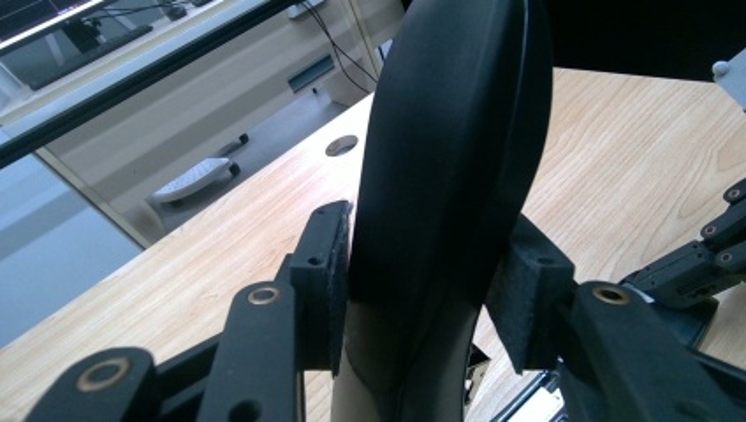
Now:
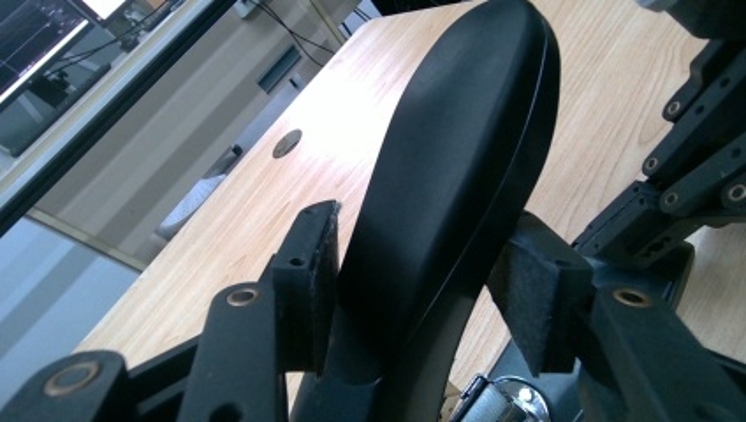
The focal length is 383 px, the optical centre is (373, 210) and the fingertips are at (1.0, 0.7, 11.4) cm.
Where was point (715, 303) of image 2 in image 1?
[731, 346]
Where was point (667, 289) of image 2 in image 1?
[699, 328]
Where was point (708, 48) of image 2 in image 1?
out of view
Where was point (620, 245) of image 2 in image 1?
[672, 285]
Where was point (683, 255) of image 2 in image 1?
[710, 307]
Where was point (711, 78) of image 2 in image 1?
out of view
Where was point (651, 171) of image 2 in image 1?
[710, 235]
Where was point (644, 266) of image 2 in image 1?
[685, 306]
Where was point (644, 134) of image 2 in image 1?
[683, 210]
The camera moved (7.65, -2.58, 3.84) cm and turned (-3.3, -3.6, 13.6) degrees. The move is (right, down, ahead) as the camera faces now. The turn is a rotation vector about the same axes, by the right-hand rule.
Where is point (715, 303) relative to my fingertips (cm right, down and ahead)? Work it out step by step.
Same point in image 1: (731, 346)
Lens distortion: small
Without the rotation = (731, 346) rotated by (3.3, 3.6, -13.6) degrees = (795, 235)
Parallax in x = 795 - 715 = 80 px
Pixels from centre = 795 - 373 = 422 px
Depth = (focal length * move right - pixels from centre * move ahead) / parallax = (383 * 7.65 - 422 * 3.84) / 80 = (2929.95 - 1620.48) / 80 = 1309.47 / 80 = 16.4 cm
Right of the camera ≈ 14.8 cm
Down from the camera ≈ 4.0 cm
From the fingertips = (right, down, depth) - fingertips = (14.8, 4.0, 16.4) - (1.0, 0.7, 11.4) = (13.8, 3.3, 5.0) cm
Would the fingertips close on that exact spot? no
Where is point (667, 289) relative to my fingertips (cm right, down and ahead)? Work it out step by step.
Same point in image 1: (699, 328)
Lens distortion: small
Without the rotation = (699, 328) rotated by (3.3, 3.6, -13.6) degrees = (756, 225)
Parallax in x = 756 - 667 = 89 px
Pixels from centre = 756 - 373 = 383 px
Depth = (focal length * move right - pixels from centre * move ahead) / parallax = (383 * 7.65 - 383 * 3.84) / 89 = (2929.95 - 1470.72) / 89 = 1459.23 / 89 = 16.4 cm
Right of the camera = (x - centre x) * depth / focal length = (667 - 373) * 16.4 / 383 = 12.6 cm
Down from the camera = (y - centre y) * depth / focal length = (289 - 210) * 16.4 / 383 = 3.4 cm
From the fingertips = (right, down, depth) - fingertips = (12.6, 3.4, 16.4) - (1.0, 0.7, 11.4) = (11.6, 2.7, 5.0) cm
Would the fingertips close on that exact spot? no
